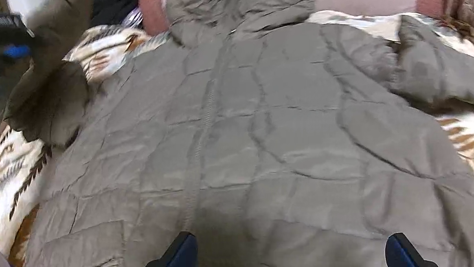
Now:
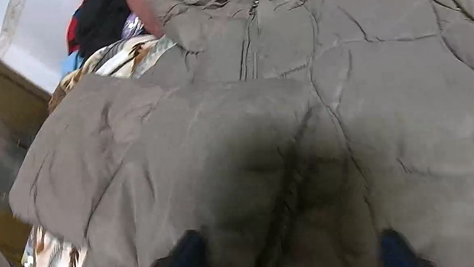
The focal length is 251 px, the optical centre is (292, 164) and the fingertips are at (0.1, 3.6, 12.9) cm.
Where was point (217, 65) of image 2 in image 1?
[201, 59]
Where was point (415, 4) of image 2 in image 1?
[318, 47]
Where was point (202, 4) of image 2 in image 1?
[201, 21]
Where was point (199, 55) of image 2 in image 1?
[191, 50]
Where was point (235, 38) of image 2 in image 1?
[216, 46]
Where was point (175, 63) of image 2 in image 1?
[166, 54]
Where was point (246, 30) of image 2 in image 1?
[223, 44]
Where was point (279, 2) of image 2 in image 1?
[247, 33]
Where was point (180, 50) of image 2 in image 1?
[177, 44]
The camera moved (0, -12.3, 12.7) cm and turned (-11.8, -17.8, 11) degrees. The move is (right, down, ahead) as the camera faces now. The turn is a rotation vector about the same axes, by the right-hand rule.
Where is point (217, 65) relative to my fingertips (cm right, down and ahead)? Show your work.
In image 1: (201, 59)
Lens distortion: too large to triangulate
Depth ~ 20.2 cm
Right of the camera ~ -6.7 cm
Down from the camera ~ -8.8 cm
Offset = (right, down, depth) - fingertips = (-6.7, -8.8, 20.2) - (0.1, 3.6, 12.9) = (-6.8, -12.4, 7.3) cm
Would closing now pinch that exact spot? no
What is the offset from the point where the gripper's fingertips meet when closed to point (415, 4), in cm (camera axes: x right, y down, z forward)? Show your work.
In image 1: (318, 47)
Lens distortion: too large to triangulate
Depth ~ 14.5 cm
Right of the camera ~ 9.4 cm
Down from the camera ~ -12.2 cm
Offset = (right, down, depth) - fingertips = (9.4, -12.2, 14.5) - (0.1, 3.6, 12.9) = (9.3, -15.8, 1.6) cm
Would closing now pinch that exact spot? no
